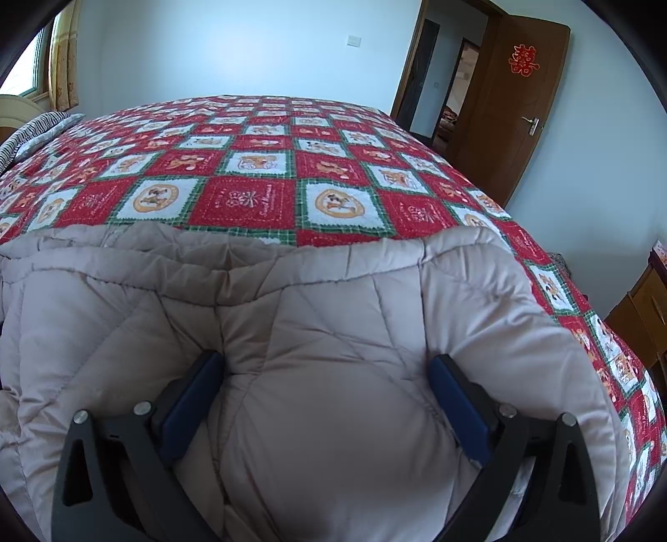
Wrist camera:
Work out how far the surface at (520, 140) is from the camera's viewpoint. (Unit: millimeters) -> 1261 mm
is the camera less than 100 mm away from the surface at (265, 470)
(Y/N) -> Y
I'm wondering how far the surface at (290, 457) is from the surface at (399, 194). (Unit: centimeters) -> 29.6 cm
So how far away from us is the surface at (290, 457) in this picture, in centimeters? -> 7.4 cm
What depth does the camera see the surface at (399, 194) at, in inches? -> 11.5 in
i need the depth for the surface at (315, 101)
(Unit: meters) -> 0.795 m
